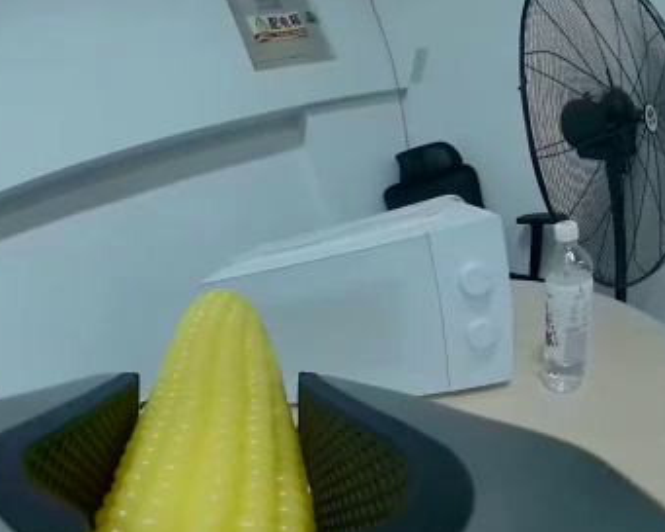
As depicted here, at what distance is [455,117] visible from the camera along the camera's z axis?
142.0 cm

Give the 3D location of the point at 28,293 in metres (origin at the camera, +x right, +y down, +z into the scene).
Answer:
(-1.230, 0.158, 0.791)

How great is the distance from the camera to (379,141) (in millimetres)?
1473

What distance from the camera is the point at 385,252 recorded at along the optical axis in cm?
40.4

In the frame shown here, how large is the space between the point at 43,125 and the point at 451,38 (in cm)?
187.0

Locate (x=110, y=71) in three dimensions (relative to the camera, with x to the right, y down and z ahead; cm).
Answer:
(-81.3, -78.0, 77.0)

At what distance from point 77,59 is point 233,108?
70.1 cm

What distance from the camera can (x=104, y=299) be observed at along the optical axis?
0.973m

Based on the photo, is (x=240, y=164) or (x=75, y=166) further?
(x=240, y=164)

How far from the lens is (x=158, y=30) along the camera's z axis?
0.848m

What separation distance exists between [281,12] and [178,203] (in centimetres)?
109.8

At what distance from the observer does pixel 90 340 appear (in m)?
0.952

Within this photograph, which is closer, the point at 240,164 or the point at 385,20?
the point at 240,164

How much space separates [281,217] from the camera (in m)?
1.355

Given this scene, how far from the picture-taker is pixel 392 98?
1.501 m

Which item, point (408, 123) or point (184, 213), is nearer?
point (184, 213)

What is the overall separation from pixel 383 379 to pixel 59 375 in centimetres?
133.3

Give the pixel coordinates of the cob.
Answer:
[209, 497]
